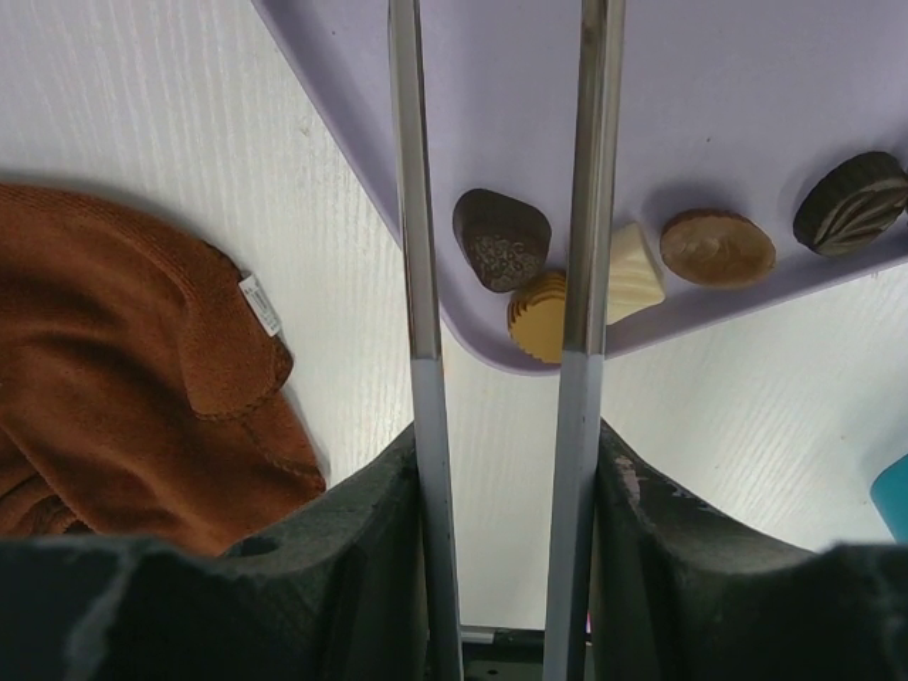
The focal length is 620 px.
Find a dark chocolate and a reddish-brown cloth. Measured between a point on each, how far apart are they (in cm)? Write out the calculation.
Dark chocolate: pixel (502, 239), depth ≈ 19.2 cm
Reddish-brown cloth: pixel (77, 369), depth ≈ 22.4 cm
Difference across the image ≈ 16.4 cm
Depth difference = 22.4 − 19.2 = 3.2 cm
Distance = √(difference across the image² + depth difference²) = √(16.4² + 3.2²) = 16.7 cm
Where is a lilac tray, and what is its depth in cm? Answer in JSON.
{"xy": [758, 85], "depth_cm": 18.0}
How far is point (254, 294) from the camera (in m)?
0.22
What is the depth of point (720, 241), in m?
0.19
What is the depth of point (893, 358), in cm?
24.7
